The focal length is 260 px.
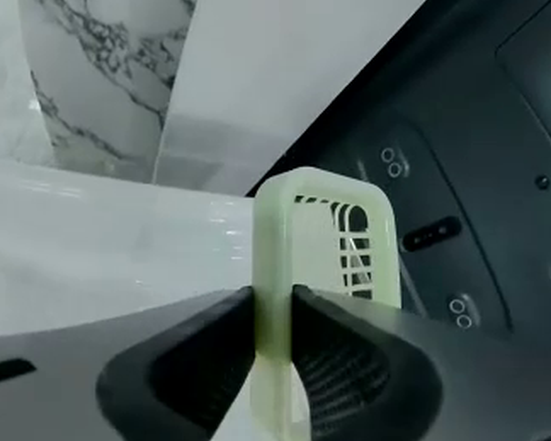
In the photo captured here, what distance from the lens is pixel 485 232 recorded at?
0.862 feet

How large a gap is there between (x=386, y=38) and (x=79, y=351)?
1.290ft

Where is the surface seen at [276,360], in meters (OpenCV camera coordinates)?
(0.000, 0.064, 0.115)

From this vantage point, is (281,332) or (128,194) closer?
(281,332)

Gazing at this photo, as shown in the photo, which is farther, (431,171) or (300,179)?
(431,171)

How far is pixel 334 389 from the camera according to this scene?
3.63 inches

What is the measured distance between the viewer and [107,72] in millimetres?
539

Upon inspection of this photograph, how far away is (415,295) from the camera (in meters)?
0.360

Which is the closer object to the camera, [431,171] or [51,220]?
[51,220]

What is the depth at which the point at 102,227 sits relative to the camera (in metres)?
0.199

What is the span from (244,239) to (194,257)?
51mm

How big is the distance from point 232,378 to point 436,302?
34.0 centimetres

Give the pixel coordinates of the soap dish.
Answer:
[327,232]

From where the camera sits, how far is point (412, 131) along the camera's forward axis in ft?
1.029

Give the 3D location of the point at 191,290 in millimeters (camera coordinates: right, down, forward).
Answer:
(-71, 61, 219)

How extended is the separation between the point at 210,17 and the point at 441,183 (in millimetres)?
351

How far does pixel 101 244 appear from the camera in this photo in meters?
0.195

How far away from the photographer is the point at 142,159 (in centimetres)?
92.2
